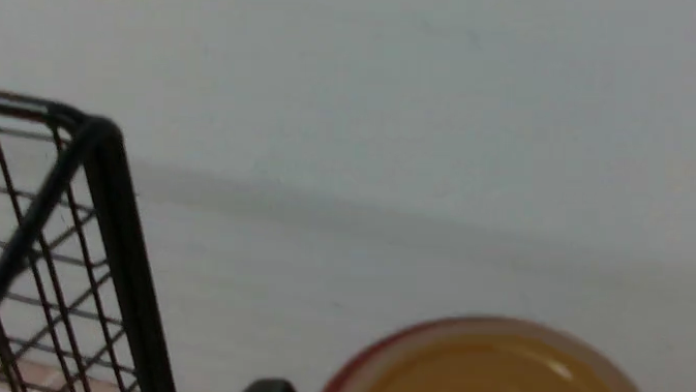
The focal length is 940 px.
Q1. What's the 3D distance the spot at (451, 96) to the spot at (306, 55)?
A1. 48mm

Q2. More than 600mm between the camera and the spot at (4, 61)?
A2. no

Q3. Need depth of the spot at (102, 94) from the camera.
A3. 341mm

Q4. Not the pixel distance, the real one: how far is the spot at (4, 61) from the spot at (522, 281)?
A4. 199mm

